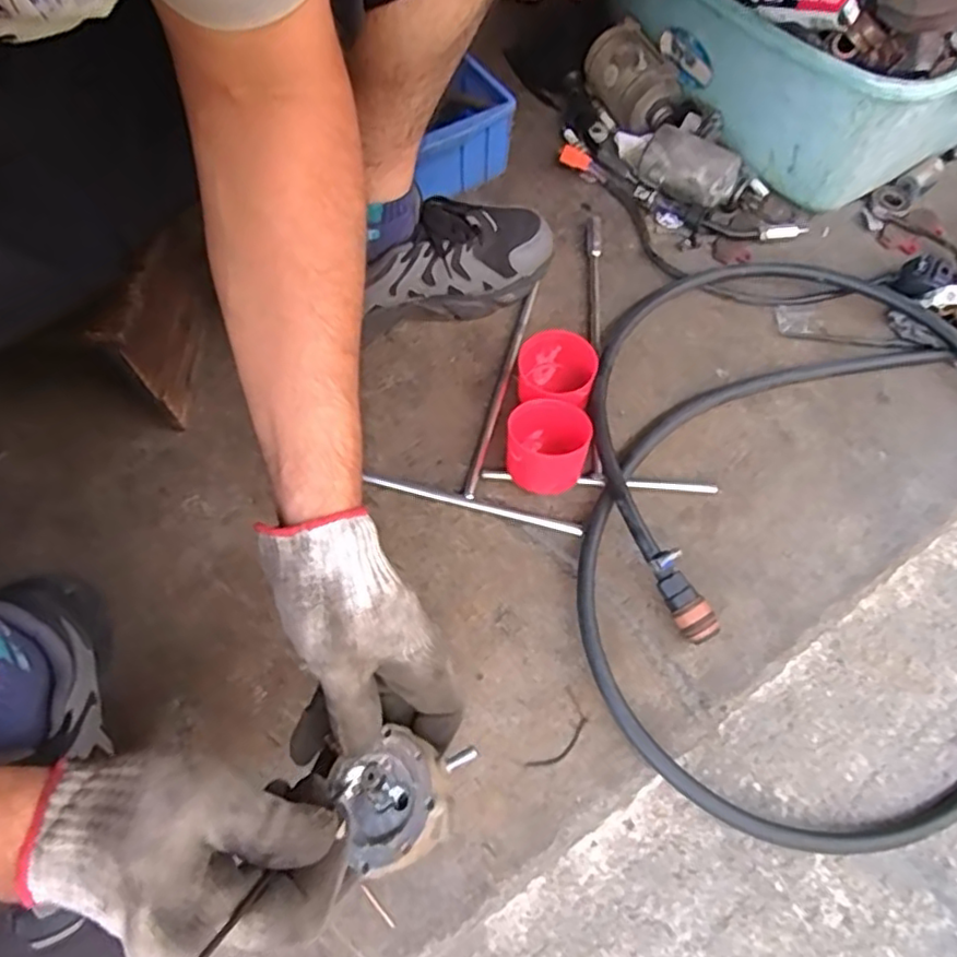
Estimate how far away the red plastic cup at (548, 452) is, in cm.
53.7
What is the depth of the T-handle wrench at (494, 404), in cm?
60.0
